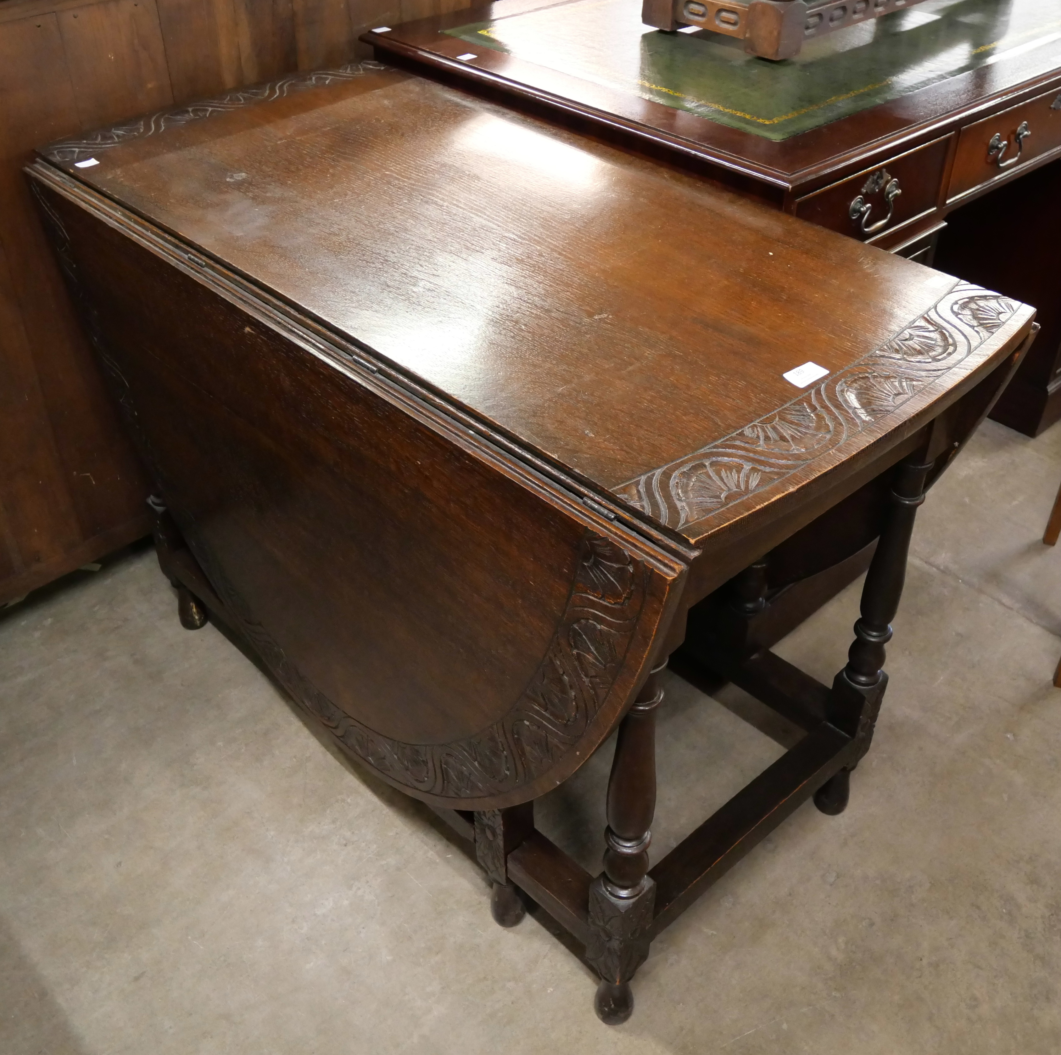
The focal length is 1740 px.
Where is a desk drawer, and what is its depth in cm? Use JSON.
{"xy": [879, 194], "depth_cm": 272.1}
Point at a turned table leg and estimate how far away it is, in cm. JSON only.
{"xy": [874, 631], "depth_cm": 272.6}
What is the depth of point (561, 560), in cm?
206.3
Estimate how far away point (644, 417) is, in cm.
212.4
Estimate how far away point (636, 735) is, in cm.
228.7
